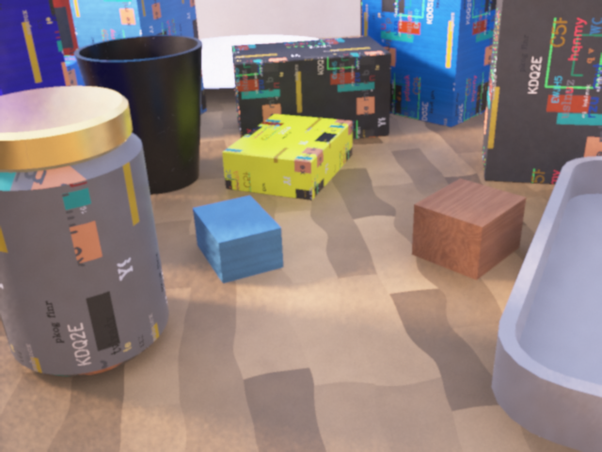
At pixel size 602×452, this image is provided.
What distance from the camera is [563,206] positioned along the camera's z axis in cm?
37.9

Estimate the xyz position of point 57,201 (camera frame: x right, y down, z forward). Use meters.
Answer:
(-0.089, -0.009, 0.234)

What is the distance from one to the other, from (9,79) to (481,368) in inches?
10.47

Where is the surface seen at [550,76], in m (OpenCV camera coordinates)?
(0.158, -0.094, 0.404)

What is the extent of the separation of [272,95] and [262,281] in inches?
8.33

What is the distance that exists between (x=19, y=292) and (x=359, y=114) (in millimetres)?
335

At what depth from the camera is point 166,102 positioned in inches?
16.26

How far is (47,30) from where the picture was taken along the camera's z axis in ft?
1.077

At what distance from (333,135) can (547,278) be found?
190 millimetres

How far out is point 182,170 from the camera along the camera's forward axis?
1.463 ft

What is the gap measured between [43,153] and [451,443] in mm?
181

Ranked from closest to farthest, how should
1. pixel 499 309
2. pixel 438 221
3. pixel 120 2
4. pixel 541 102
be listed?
pixel 499 309 < pixel 438 221 < pixel 541 102 < pixel 120 2

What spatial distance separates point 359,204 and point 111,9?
0.253m

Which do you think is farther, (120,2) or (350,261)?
(120,2)

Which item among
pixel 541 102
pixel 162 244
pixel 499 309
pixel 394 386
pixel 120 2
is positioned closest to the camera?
pixel 394 386

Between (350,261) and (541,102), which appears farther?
(541,102)

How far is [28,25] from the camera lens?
12.64 inches

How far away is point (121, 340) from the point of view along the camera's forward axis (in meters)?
0.271

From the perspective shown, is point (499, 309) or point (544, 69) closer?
point (499, 309)

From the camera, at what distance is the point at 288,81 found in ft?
1.646

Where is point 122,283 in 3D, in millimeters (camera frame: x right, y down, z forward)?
(-73, 24, 262)

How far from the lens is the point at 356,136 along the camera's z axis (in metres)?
0.530

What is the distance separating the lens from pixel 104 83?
0.402 metres
